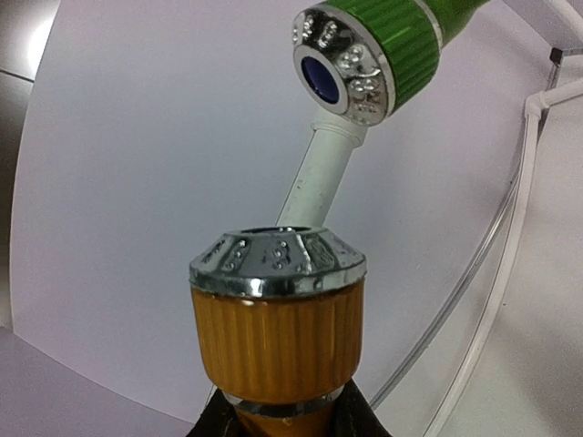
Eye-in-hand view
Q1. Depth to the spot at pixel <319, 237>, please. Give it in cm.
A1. 6.6

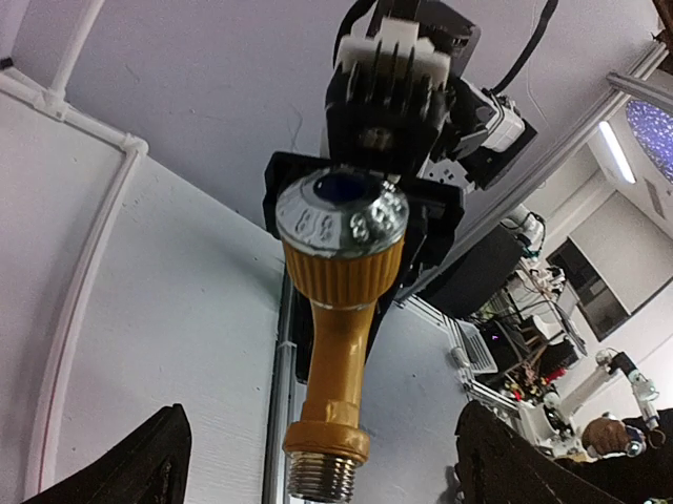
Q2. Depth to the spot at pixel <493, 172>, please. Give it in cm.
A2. 45.6

